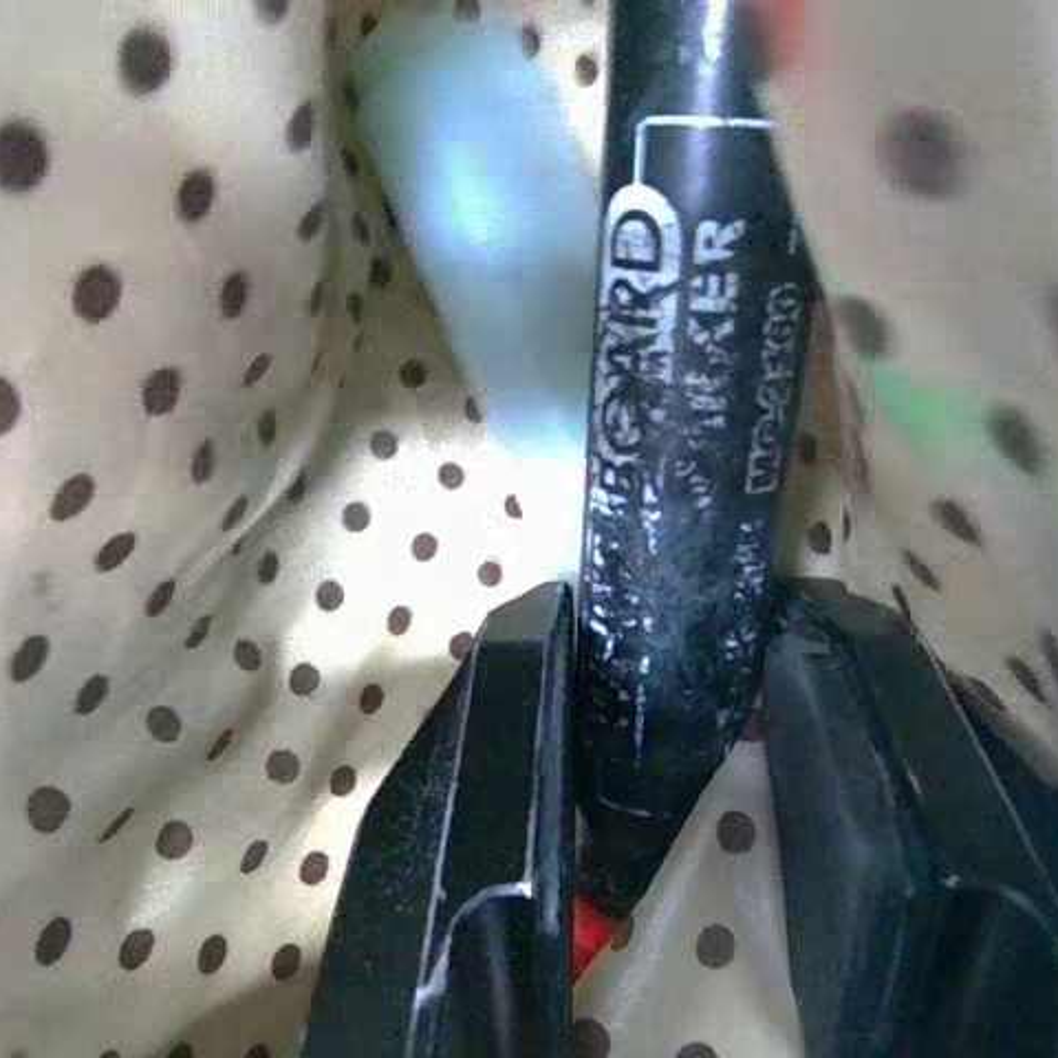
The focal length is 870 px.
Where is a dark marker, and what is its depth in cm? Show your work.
Position in the image: (686, 439)
Opposite edges: (586, 454), (784, 466)
Size in the image = sqrt((784 - 586)^2 + (466 - 454)^2) = 198 px
Physical size ≈ 1.8 cm
Depth = focal length * physical size / size in the image = 870 * 1.8 / 198 = 7.9 cm
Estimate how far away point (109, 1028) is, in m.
0.10
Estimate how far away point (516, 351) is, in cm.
10.8
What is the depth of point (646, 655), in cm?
8.7
